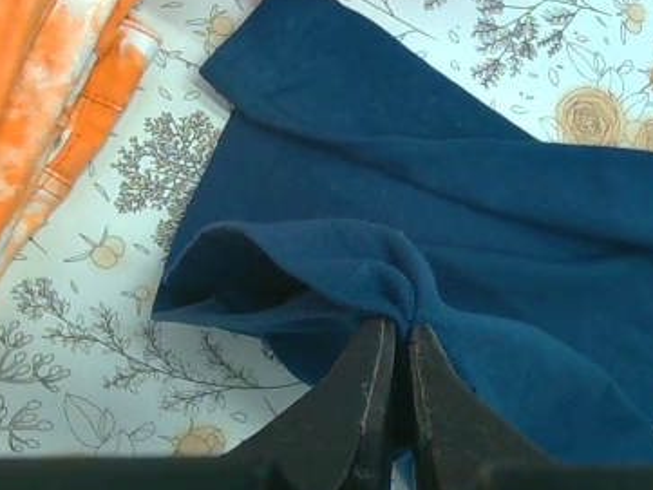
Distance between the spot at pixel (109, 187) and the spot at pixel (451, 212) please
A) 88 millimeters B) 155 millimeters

B

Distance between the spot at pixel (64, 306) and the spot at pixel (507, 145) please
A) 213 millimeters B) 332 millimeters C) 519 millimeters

A

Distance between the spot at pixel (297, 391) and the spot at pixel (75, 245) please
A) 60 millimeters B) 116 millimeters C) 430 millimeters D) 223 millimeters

B

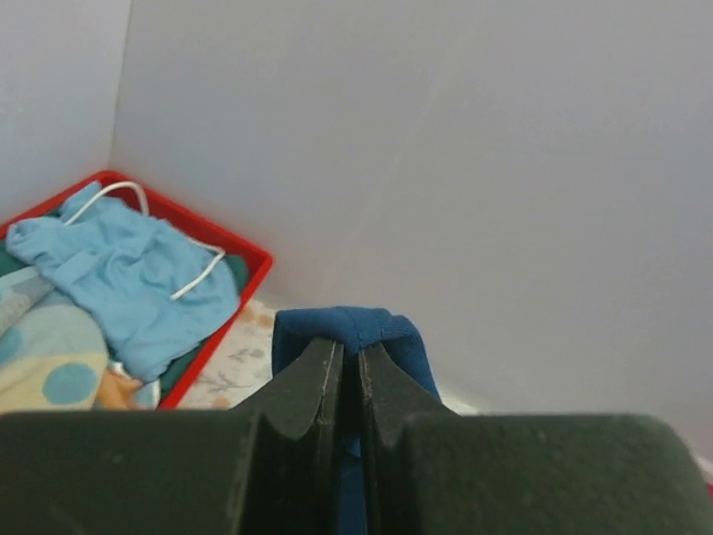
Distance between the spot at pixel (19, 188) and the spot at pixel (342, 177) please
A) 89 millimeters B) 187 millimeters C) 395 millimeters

C

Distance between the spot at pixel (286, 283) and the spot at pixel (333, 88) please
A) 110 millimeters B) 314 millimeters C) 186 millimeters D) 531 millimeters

B

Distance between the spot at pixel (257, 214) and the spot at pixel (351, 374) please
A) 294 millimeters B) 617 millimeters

B

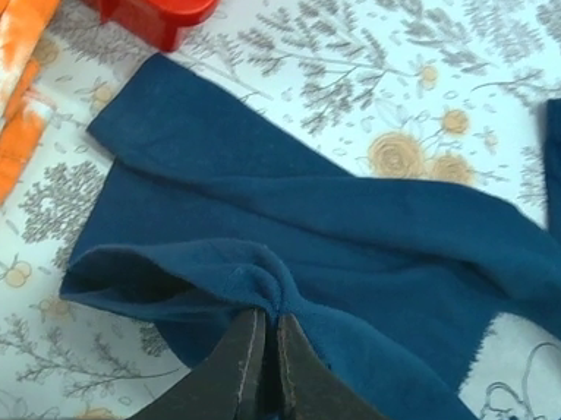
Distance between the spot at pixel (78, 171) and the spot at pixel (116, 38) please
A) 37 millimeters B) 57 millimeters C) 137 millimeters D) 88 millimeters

D

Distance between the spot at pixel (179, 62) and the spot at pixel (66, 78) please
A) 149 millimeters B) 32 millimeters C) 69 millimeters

C

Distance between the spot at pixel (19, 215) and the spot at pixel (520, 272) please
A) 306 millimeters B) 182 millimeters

A

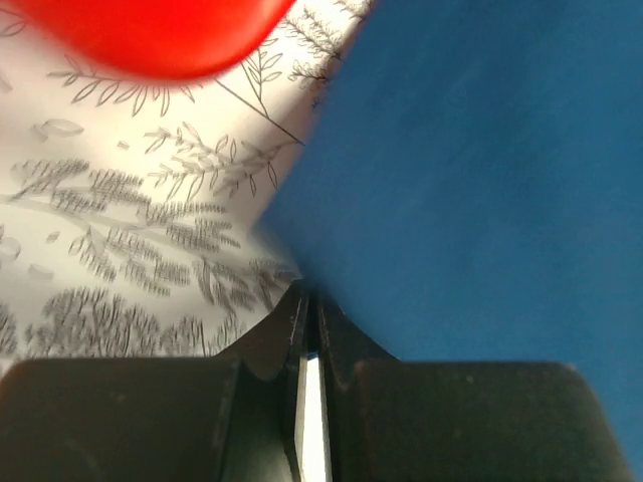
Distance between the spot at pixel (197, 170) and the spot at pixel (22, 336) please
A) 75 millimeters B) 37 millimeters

A

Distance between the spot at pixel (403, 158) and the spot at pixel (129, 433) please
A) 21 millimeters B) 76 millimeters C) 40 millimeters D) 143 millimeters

D

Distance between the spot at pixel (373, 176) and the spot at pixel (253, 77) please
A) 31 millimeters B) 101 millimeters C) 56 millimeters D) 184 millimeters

C

